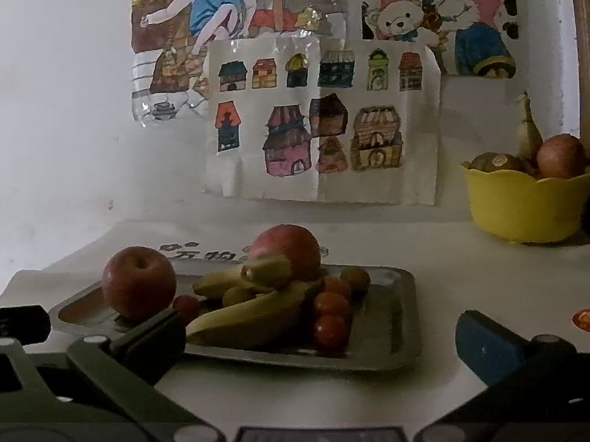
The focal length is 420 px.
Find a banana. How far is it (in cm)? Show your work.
Location: (257, 321)
Edges: (248, 300), (264, 343)
Size in the image = sqrt((264 - 248)^2 + (343 - 300)^2) = 46 px
Actual size: about 3.3 cm
Depth = focal length * actual size / size in the image = 420 * 3.3 / 46 = 30.1 cm
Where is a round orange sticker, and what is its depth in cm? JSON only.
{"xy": [587, 319], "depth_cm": 29.2}
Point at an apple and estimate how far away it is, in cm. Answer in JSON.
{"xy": [137, 278], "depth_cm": 31.9}
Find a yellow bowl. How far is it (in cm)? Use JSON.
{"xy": [514, 205], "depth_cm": 48.1}
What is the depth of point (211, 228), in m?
0.66
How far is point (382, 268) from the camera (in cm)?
42.2
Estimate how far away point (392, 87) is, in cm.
63.4
